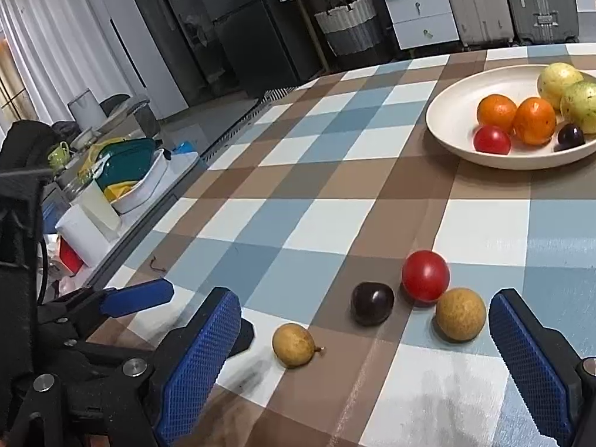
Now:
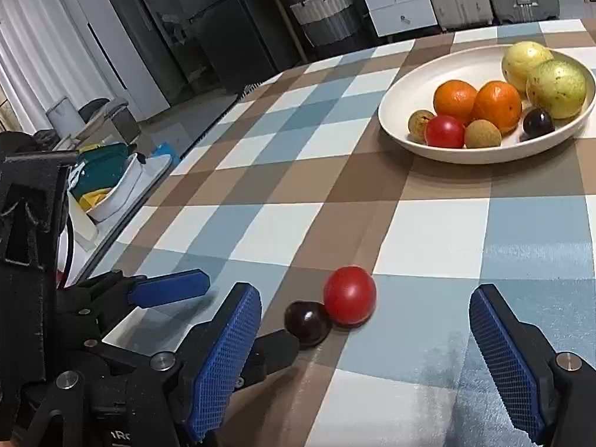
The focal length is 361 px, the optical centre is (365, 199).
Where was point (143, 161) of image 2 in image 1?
[169, 157]
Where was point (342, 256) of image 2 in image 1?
[399, 246]
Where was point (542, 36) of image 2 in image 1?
[569, 57]
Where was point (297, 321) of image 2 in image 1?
[362, 301]
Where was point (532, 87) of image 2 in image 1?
[566, 105]
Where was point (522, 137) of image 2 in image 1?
[556, 147]
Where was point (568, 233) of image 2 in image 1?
out of view
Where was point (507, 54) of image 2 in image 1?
[543, 73]
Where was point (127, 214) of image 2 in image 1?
[154, 207]
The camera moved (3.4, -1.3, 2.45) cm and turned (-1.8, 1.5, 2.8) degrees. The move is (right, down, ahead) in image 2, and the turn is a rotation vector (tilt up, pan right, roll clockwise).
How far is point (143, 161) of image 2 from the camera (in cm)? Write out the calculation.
Same point in image 1: (169, 157)
Lens distortion: too large to triangulate
Estimated depth ≈ 87.2 cm
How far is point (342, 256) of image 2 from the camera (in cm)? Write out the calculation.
Same point in image 1: (399, 246)
Lens distortion: small
Corrected for the turn = (399, 246) rotated by (1.8, -1.5, -2.8) degrees = (391, 233)
Parallax in x = 391 - 342 = 49 px
Pixels from centre = 391 - 365 = 26 px
Depth = (focal length * move right - pixels from centre * move ahead) / parallax = (361 * 3.4 - 26 * 2.45) / 49 = (1227.4 - 63.7) / 49 = 1163.7 / 49 = 23.7 cm
